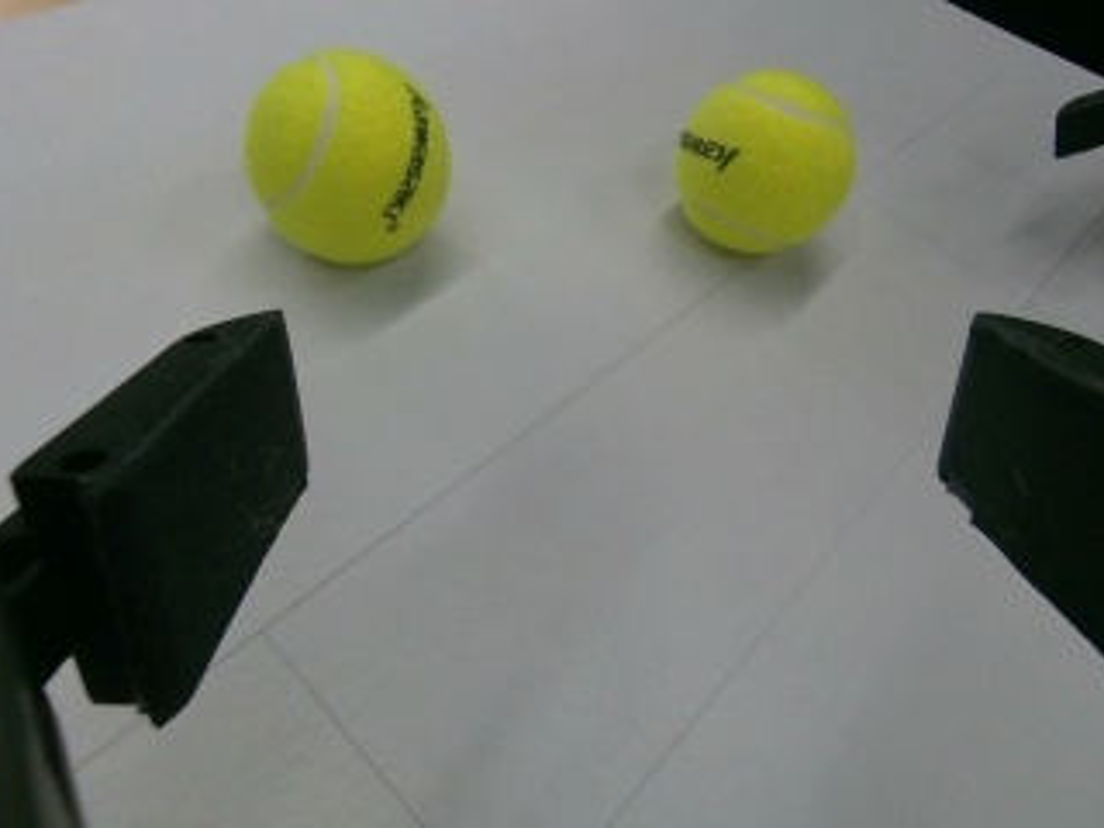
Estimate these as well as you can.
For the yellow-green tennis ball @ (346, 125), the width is 60 mm.
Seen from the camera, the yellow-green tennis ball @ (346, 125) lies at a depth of 218 mm.
